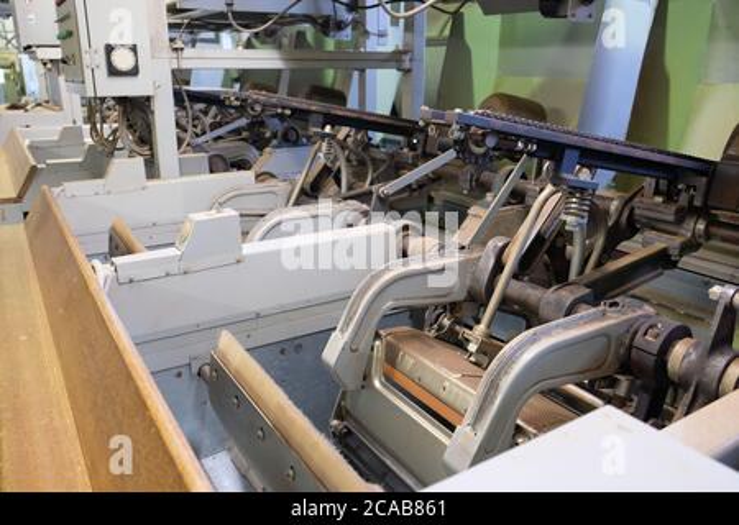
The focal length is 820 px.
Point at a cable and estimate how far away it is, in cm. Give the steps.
Location: (188, 114)
Opposite edges: (176, 74), (189, 146)
Span in the image = sqrt((189 - 176)^2 + (146 - 74)^2) = 73 px
True span ≈ 33.1 cm
Distance from the camera = focal length * true span / span in the image = 820 * 33.1 / 73 = 371.8 cm
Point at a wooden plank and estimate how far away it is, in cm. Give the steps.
Location: (105, 369)
Opposite edges: (33, 209), (158, 488)
Span in the image = sqrt((158 - 33)^2 + (488 - 209)^2) = 306 px
True span ≈ 60.4 cm
Distance from the camera = focal length * true span / span in the image = 820 * 60.4 / 306 = 161.9 cm
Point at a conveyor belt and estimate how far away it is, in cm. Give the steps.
Location: (580, 145)
Opposite edges: (422, 112), (711, 174)
Span in the image = sqrt((711 - 422)^2 + (174 - 112)^2) = 296 px
True span ≈ 80.4 cm
Distance from the camera = focal length * true span / span in the image = 820 * 80.4 / 296 = 222.7 cm
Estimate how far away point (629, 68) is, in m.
3.027
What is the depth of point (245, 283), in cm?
237.9
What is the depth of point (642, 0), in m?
2.982
